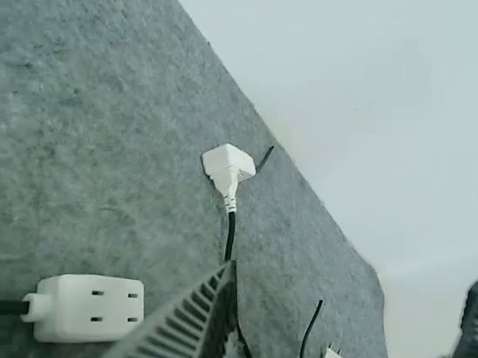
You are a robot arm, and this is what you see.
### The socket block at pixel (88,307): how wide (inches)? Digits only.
1.2

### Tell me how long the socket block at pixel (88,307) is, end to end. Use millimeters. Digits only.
54

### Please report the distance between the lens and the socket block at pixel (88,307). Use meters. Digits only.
0.178

